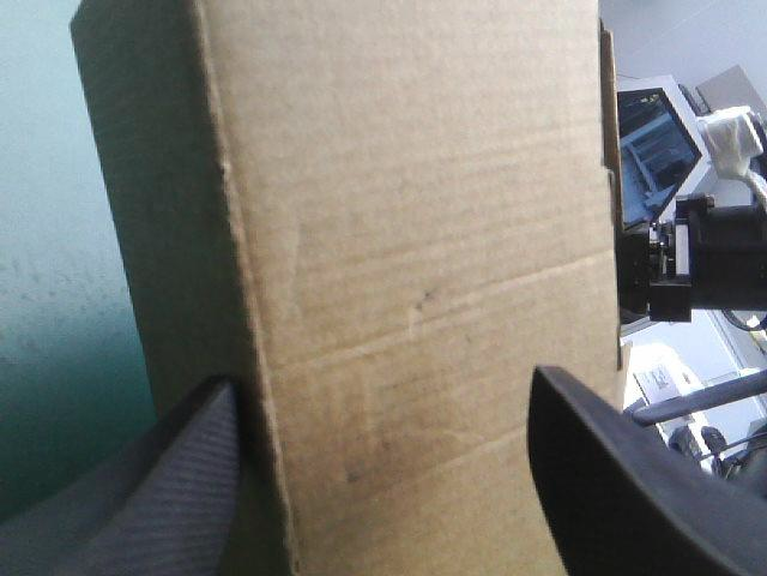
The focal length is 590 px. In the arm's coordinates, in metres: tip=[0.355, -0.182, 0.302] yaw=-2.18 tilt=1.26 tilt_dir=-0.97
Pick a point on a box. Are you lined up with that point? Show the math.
Box: pixel (357, 189)
Going straight down, the gripper lands at: (371, 421)
Gap right in the picture ≈ -0.026 m
Gap up in the picture ≈ 0.033 m
Picture right, in the arm's axes = (cos(yaw), sin(yaw)) = (cos(-2.18), sin(-2.18)) = (-0.572, -0.820)
Picture up, in the arm's axes = (-sin(yaw), cos(yaw)) = (0.820, -0.572)
Move = gap right * picture right + gap up * picture up = -0.026 * (-0.572, -0.820) + 0.033 * (0.820, -0.572) = (0.042, 0.002) m
New position = tip + move = (0.355, -0.182) + (0.042, 0.002) = (0.397, -0.180) m
Distance to move = sqrt(0.042^2 + 0.002^2) = 0.042 m
Lined up (within 0.02 m)? 0.042 >= 0.02, so no
